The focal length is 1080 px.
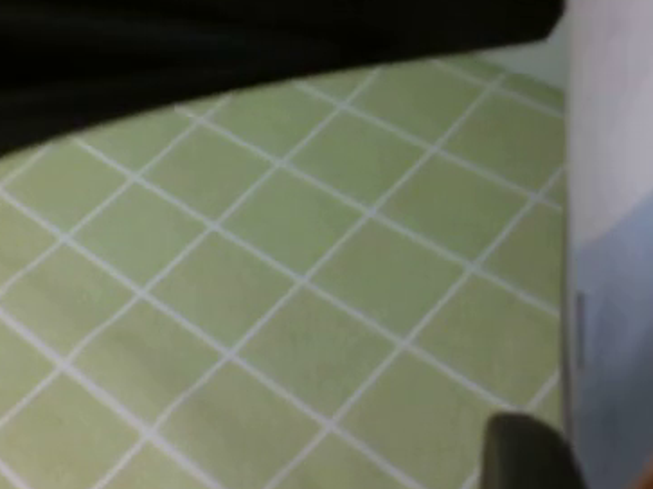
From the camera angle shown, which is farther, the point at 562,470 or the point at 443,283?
the point at 443,283

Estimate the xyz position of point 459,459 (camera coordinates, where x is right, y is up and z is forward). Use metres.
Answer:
(0.045, -0.074, 0.382)

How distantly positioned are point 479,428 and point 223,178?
16.5cm

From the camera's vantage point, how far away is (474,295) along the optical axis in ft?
1.40

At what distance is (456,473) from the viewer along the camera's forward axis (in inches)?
14.88

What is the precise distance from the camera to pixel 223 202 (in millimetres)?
472

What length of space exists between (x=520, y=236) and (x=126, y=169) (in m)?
0.18

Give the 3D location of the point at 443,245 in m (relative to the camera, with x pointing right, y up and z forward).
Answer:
(0.047, 0.000, 0.445)

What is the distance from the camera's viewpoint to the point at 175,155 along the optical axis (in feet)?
1.62

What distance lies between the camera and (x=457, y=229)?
45.0cm

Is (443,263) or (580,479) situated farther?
(443,263)

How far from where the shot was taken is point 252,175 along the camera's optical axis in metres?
0.48

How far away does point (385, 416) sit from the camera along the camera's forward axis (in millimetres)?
395

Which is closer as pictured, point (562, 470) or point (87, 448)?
point (562, 470)

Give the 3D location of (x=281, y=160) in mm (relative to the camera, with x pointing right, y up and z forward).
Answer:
(-20, 37, 483)

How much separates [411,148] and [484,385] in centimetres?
12.4

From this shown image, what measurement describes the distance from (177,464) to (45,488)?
0.05 metres

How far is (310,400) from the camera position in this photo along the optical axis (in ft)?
1.32

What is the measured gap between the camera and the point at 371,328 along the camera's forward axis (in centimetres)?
42.1

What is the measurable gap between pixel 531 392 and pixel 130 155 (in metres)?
0.21
